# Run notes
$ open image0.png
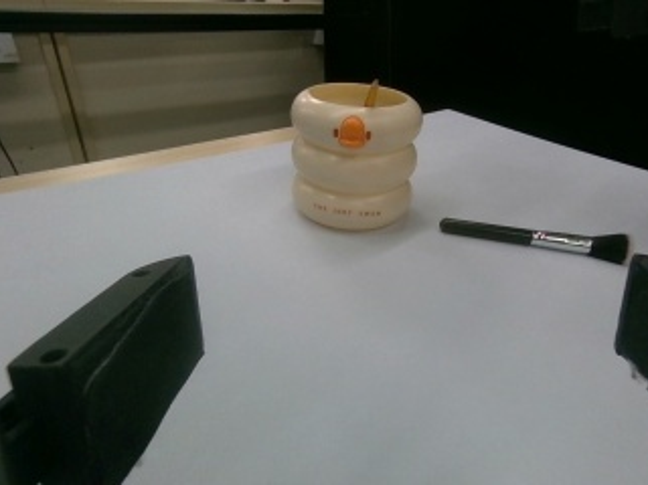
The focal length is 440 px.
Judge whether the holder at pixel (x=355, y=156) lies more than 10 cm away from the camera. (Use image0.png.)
yes
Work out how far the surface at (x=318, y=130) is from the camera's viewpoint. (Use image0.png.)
31.9 cm
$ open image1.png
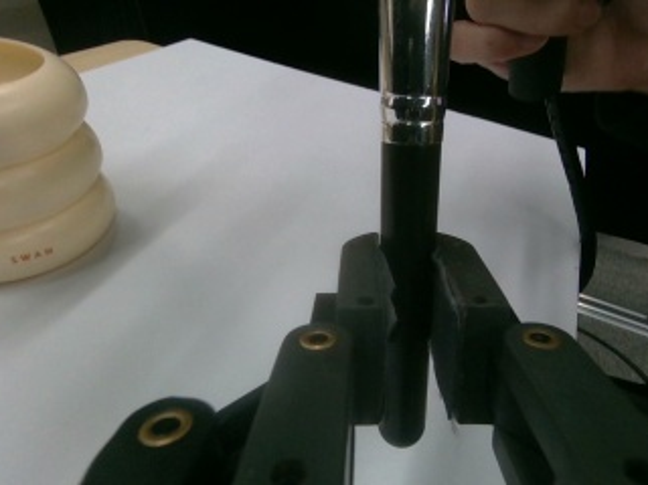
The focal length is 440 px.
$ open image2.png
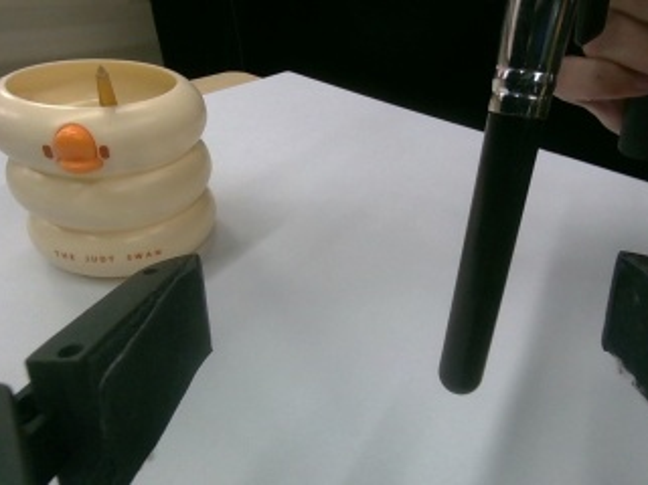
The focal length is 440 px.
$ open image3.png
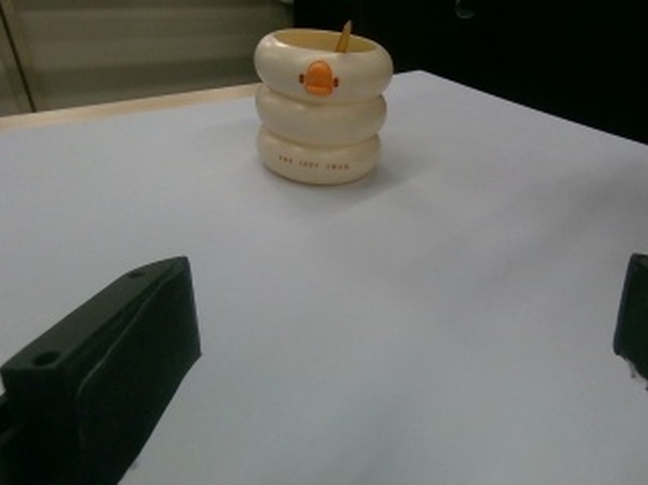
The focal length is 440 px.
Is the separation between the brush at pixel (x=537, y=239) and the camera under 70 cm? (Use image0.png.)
yes
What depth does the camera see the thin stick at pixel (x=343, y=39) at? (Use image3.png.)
29.0 cm
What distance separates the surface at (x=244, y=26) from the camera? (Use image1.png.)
114.0 cm
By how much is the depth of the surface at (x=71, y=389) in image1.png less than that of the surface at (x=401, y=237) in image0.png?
15.0 cm
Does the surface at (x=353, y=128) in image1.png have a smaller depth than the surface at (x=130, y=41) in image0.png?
yes
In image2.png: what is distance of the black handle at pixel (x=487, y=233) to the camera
9.8 cm
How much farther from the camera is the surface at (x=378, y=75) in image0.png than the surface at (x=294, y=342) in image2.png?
132.9 cm
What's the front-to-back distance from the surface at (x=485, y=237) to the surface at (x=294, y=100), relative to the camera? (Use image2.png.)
43.3 cm
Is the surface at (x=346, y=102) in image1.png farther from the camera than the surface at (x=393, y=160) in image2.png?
yes
